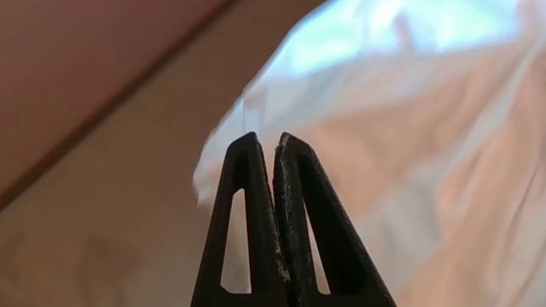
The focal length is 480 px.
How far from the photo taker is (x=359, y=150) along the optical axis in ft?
1.28

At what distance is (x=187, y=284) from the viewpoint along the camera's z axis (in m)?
1.07

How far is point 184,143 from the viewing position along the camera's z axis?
130.7 centimetres

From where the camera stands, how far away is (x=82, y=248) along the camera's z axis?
115.7 cm

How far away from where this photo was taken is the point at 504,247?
35.2cm

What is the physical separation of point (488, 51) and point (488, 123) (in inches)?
2.22

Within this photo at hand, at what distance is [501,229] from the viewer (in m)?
0.35

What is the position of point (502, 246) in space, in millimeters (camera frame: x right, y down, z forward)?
(163, 67, 352)

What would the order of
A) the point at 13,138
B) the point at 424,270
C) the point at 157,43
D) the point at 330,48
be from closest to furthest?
the point at 424,270 < the point at 330,48 < the point at 13,138 < the point at 157,43

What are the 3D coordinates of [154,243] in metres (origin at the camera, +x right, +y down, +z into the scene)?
(-0.289, 0.217, 1.138)

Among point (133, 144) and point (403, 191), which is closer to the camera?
point (403, 191)

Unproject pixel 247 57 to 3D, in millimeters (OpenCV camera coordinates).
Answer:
(-82, -295, 1480)

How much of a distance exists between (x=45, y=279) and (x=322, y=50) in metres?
0.96

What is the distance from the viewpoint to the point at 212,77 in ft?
4.74

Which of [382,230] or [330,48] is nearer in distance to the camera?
[382,230]

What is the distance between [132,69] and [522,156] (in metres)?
1.16

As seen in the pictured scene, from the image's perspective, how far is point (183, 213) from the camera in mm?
1177

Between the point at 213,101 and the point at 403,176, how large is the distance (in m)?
1.06

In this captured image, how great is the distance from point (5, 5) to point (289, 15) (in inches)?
33.66

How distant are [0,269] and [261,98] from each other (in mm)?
1011

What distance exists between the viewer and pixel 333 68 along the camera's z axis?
0.46 m

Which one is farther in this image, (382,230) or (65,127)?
(65,127)

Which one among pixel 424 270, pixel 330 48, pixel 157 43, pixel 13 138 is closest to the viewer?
pixel 424 270
